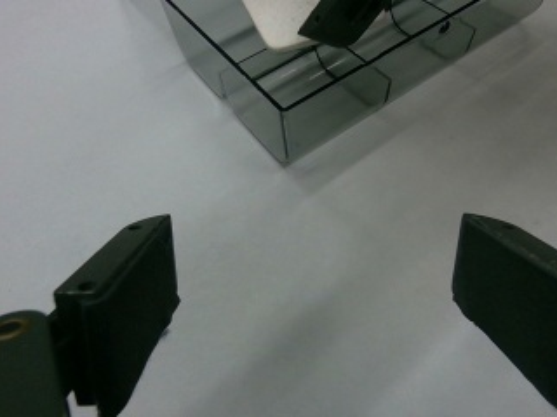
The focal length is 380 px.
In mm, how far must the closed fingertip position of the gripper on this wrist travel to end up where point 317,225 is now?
68

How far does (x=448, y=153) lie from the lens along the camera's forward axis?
0.193m

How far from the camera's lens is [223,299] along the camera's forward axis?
16.8cm

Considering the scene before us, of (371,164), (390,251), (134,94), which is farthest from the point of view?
(134,94)

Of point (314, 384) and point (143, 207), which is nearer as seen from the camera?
point (314, 384)

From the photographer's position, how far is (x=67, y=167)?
0.219 meters

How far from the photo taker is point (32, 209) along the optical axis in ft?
0.676

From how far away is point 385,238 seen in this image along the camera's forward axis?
174 millimetres

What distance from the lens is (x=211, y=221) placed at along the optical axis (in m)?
0.190

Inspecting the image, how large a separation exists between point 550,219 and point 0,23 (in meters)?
0.402

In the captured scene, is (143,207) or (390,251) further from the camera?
(143,207)

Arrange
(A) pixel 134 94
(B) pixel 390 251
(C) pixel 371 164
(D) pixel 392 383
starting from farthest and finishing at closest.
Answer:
1. (A) pixel 134 94
2. (C) pixel 371 164
3. (B) pixel 390 251
4. (D) pixel 392 383

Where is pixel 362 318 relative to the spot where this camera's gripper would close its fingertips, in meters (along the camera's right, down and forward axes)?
(0.024, 0.039, 0.043)

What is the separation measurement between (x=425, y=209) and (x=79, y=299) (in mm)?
156

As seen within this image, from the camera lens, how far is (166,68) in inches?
10.00

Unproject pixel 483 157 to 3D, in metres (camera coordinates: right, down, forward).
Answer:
(0.104, -0.026, 0.189)

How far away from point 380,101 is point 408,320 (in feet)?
0.384

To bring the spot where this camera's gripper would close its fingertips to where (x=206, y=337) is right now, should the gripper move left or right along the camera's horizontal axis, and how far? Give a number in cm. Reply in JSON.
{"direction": "left", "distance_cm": 4.2}

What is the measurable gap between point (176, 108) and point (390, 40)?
0.466 ft

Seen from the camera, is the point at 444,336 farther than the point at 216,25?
No

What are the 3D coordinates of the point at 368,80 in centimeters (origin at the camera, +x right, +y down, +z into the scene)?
(4.3, -6.2, 18.1)

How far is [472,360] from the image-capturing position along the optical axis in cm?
14.4

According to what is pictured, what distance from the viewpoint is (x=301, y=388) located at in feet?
0.479

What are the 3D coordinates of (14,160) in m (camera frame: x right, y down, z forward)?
(-0.157, -0.028, 0.226)

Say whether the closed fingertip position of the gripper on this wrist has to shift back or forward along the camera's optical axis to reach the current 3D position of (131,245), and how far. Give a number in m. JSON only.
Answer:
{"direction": "back", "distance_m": 0.035}

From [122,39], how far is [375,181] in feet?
0.705

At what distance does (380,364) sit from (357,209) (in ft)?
0.231
